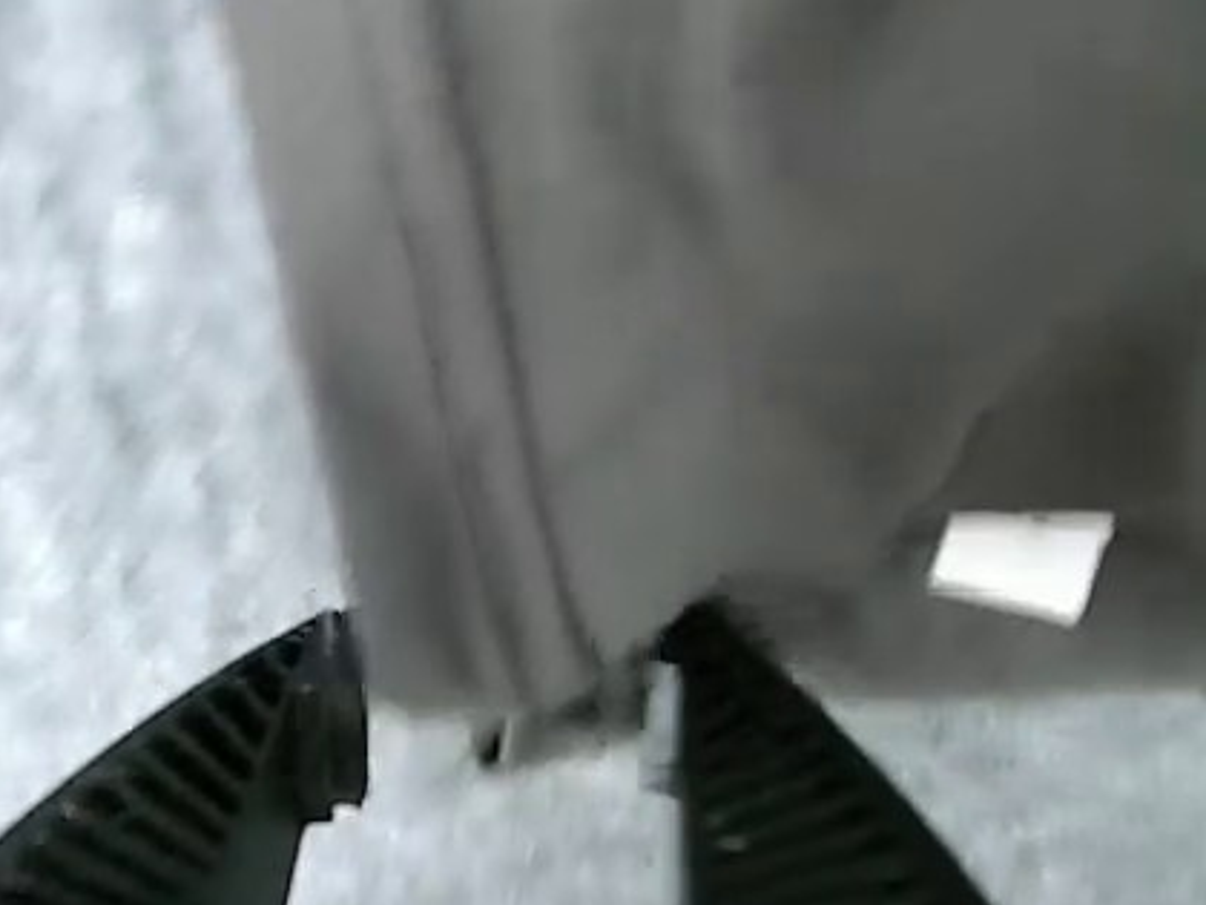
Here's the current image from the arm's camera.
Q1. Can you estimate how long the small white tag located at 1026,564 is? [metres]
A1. 0.015m

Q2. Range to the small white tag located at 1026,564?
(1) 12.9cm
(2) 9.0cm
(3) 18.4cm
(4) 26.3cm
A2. (1)

